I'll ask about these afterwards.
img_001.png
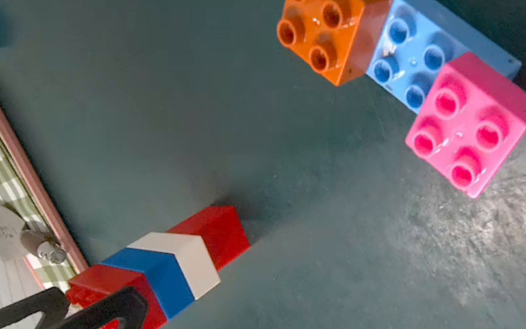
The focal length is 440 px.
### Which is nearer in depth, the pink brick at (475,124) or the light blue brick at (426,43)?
The pink brick

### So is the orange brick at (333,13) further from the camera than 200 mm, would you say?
No

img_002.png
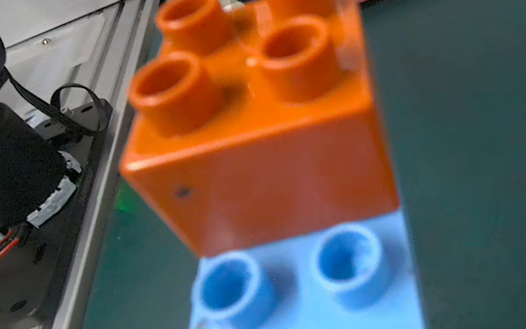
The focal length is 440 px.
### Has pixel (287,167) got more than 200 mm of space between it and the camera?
No

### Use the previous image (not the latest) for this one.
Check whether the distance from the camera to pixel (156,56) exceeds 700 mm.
No

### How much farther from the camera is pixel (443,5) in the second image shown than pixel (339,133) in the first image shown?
119 mm

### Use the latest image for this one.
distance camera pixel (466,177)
Roughly 226 mm

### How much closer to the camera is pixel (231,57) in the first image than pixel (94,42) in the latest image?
303 mm

